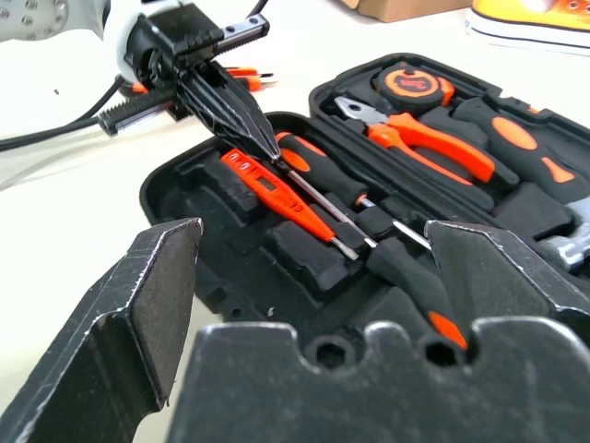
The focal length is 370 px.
Input: am i right that the slim orange tester screwdriver at <277, 196> is further from camera than the surface at <112, 413>
Answer yes or no.
Output: Yes
Input: Distance, the surface at <186, 111> to the slim orange tester screwdriver at <277, 196>? Measure in inches.
Output: 3.1 inches
Input: From where this photo was taken, how far away is the surface at <68, 78>? Measure in inches.
Output: 15.2 inches
Input: In terms of distance from the camera, does the surface at <244, 75> exceed the surface at <538, 295>? Answer yes or no.
Output: Yes
Input: distance from camera to the surface at <316, 26>? Measure in inches.
Output: 17.0 inches
Input: What's the distance to the surface at <581, 148> from the camera position? Measure in inches.
Output: 10.6 inches
Input: In this picture, how far from the camera is the surface at <186, 111>? Measure in inches.
Output: 9.1 inches
Input: How far off is the surface at <538, 295> from the surface at <316, 26>? Measure in inches.
Output: 17.4 inches
